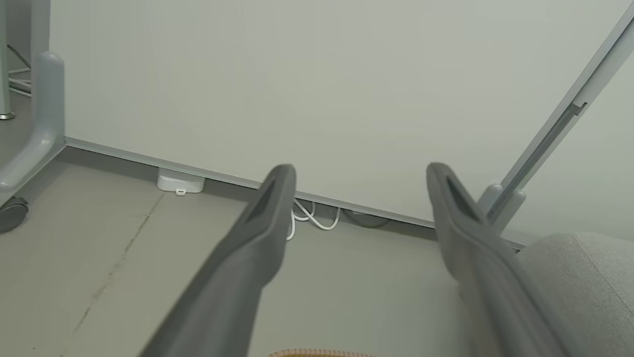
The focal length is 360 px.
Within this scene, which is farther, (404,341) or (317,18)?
(404,341)

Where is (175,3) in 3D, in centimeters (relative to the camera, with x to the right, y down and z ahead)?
(-23.0, -28.6, 58.9)

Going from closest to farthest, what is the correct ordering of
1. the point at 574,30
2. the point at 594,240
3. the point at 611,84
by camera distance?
the point at 594,240 < the point at 574,30 < the point at 611,84

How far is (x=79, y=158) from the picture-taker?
32.16 inches

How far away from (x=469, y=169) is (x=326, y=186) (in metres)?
0.339

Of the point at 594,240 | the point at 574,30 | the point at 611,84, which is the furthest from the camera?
the point at 611,84

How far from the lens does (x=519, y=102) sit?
0.685 metres

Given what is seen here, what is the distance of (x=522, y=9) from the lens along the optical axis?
572mm

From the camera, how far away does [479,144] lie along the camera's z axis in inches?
29.49

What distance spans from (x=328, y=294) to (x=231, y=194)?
0.327 meters

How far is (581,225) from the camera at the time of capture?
0.908 meters

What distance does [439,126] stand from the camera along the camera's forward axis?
0.721 metres

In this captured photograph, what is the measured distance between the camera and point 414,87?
66.7cm

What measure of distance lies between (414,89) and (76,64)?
0.611 metres

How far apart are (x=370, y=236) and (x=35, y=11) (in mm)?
784

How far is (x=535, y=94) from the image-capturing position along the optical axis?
67.2cm

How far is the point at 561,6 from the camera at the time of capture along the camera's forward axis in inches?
22.18

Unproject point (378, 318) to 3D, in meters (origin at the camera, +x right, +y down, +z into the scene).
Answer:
(0.126, 0.280, 0.715)

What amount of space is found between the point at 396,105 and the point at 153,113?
469 mm

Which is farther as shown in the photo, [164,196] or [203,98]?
[164,196]

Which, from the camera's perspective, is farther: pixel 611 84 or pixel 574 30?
pixel 611 84

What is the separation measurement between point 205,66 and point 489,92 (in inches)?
21.90

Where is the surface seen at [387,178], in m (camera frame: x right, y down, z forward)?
(0.165, 0.002, 0.805)
